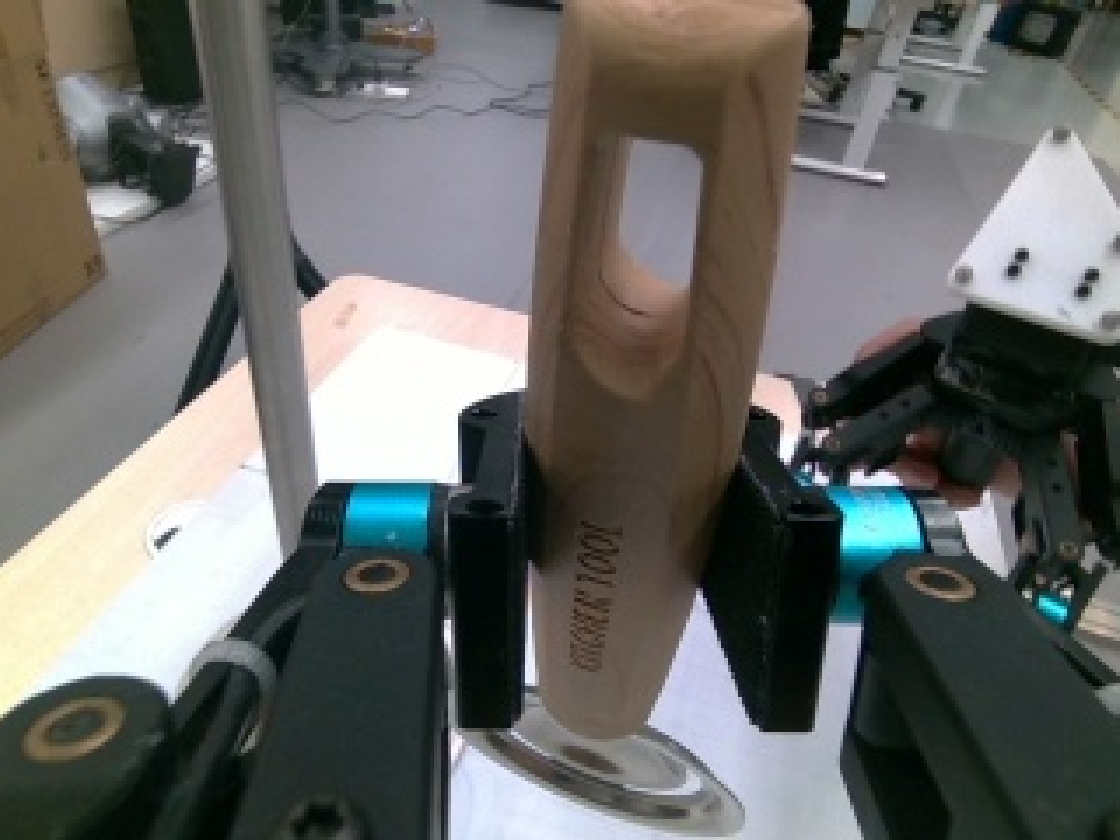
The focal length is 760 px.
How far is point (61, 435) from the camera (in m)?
1.395
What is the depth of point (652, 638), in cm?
10.7
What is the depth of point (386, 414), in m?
0.559
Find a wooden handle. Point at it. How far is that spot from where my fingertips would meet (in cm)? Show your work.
Where the fingertips would meet: pixel (608, 462), depth ≈ 11.2 cm
Wooden handle: pixel (680, 68), depth ≈ 6.6 cm
Ahead = object depth - fingertip depth = 6.6 - 11.2 = -4.6 cm
Right of the fingertips ≈ 0.2 cm
Down from the fingertips ≈ -3.7 cm
Distance = sqrt(ahead^2 + right^2 + down^2) = sqrt((-4.6)^2 + 0.2^2 + (-3.7)^2) = 5.9 cm
